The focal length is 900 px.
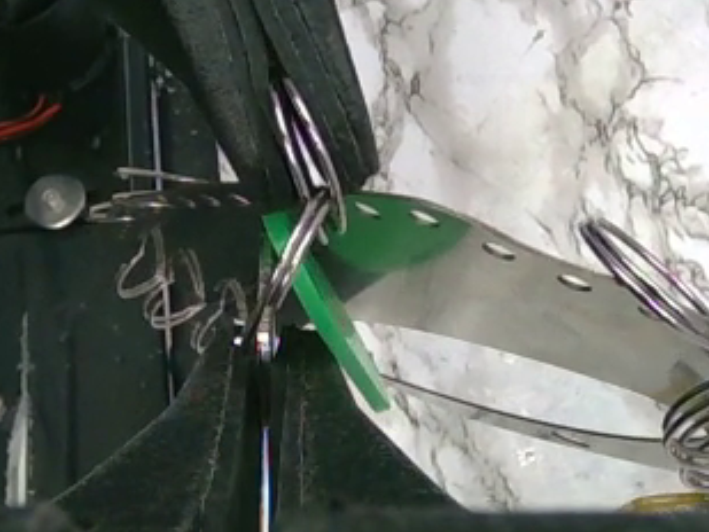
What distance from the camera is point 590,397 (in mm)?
374

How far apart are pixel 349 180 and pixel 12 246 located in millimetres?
345

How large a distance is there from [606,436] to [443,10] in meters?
0.231

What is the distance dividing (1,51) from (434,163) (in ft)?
0.692

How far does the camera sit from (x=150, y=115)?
443mm

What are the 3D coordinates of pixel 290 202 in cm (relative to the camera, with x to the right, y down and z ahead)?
(-0.8, -0.8, 11.4)

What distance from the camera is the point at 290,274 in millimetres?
117

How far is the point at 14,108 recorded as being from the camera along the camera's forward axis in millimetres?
447

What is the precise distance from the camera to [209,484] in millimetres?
83

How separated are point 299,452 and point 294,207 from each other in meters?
0.036

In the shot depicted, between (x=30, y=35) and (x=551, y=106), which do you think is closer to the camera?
(x=30, y=35)

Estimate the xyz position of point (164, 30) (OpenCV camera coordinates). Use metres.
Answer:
(-0.028, -0.035, 0.132)

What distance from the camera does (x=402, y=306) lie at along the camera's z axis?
137mm

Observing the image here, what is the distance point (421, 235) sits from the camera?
0.400 feet

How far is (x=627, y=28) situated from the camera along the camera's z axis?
1.481 feet

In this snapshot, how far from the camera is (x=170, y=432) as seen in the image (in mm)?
97

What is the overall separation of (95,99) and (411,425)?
225 mm

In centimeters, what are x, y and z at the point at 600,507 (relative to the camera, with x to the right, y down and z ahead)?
(9.9, 9.8, 37.1)

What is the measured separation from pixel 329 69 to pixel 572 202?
1.055 ft
